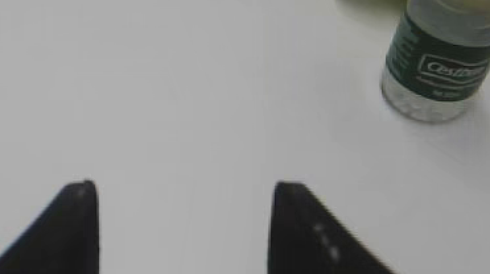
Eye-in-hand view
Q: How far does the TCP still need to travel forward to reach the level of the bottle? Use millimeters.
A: 266 millimetres.
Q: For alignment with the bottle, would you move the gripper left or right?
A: Right.
